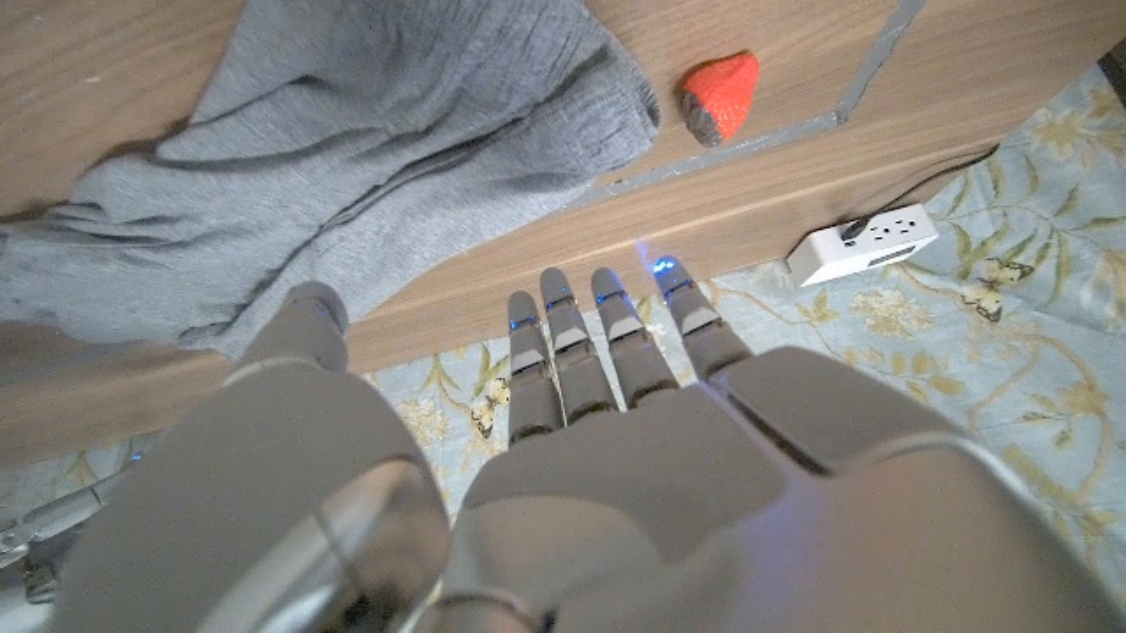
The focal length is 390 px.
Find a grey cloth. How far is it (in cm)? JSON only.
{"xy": [409, 122], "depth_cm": 20.5}
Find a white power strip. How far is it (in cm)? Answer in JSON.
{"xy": [827, 257], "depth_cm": 48.2}
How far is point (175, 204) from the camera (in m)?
0.24
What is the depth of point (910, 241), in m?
0.47
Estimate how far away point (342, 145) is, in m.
0.22
